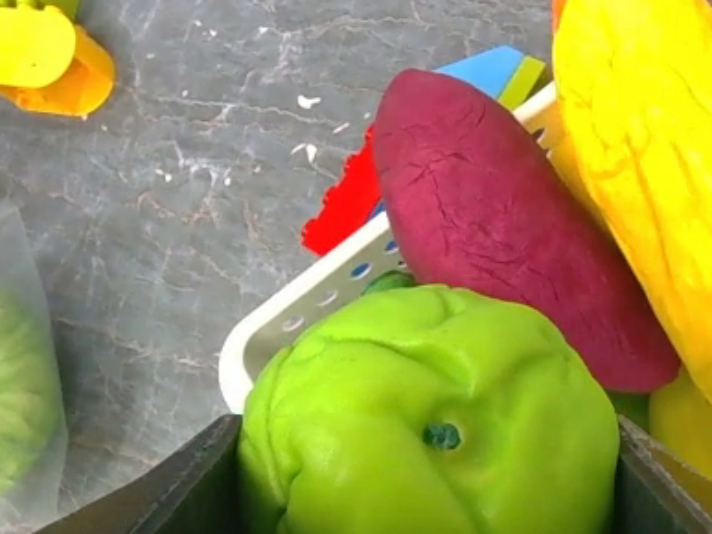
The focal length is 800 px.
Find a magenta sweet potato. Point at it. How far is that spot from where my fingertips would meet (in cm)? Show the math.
Where the fingertips would meet: pixel (425, 429), depth ≈ 15.0 cm
Magenta sweet potato: pixel (499, 236), depth ≈ 20.7 cm
Ahead = object depth - fingertip depth = 20.7 - 15.0 = 5.7 cm
Right of the fingertips ≈ 1.9 cm
Down from the fingertips ≈ -4.3 cm
Total distance = √(ahead² + right² + down²) = √(5.7² + 1.9² + (-4.3)²) = 7.4 cm
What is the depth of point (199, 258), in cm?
36.7
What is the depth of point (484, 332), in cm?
12.2
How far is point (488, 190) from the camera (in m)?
0.208
